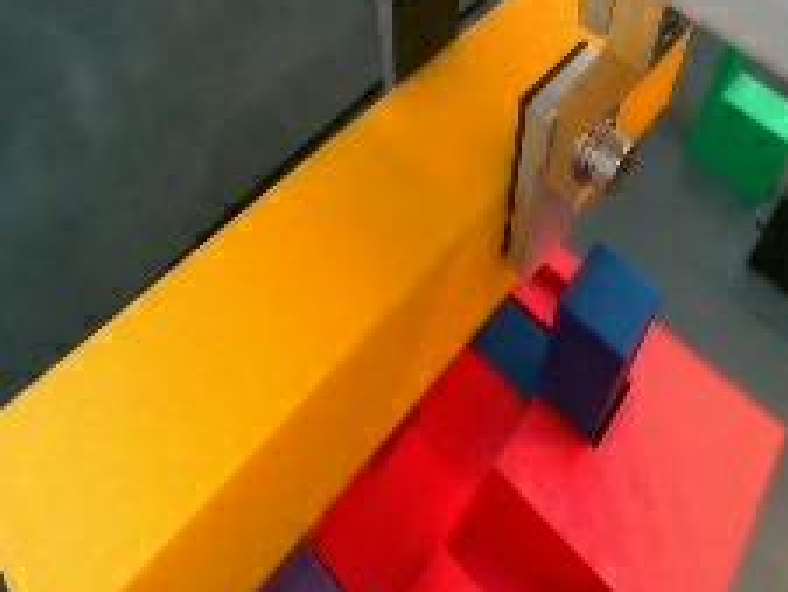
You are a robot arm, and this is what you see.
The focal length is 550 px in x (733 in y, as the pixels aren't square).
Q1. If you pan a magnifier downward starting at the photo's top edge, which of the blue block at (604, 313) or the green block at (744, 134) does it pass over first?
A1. the green block

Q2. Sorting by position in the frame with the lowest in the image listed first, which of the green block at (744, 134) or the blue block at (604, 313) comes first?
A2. the blue block

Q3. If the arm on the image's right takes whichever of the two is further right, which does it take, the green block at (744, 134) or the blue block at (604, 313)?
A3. the green block

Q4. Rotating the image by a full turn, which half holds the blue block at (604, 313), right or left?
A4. right

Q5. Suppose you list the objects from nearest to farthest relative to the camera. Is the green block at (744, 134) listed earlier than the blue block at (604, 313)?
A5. no

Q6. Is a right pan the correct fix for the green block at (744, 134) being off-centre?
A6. yes

